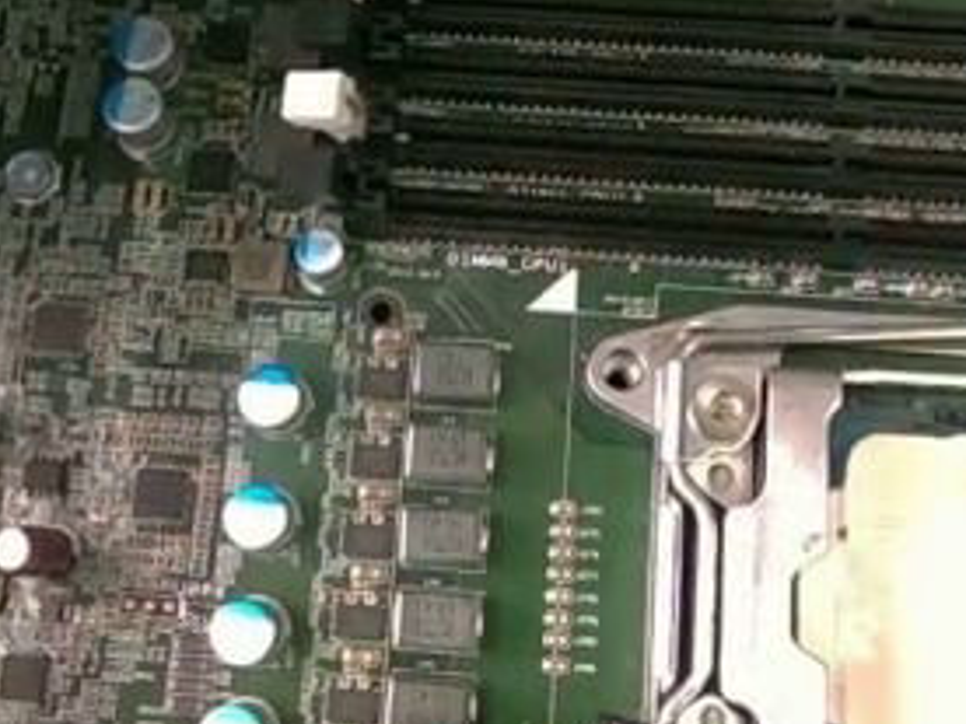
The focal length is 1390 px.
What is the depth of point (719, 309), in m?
0.185
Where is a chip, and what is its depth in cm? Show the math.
Location: (428, 708)
Edges: (385, 705), (472, 713)
Span in the image = √((472 − 385)² + (713 − 705)²) = 87 px
Physical span ≈ 1.1 cm
Depth = focal length × physical span ÷ span in the image = 1390 × 1.1 ÷ 87 = 17.6 cm
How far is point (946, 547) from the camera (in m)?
0.170
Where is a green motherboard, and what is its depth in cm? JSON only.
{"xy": [103, 313], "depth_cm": 18.8}
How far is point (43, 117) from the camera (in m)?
0.195
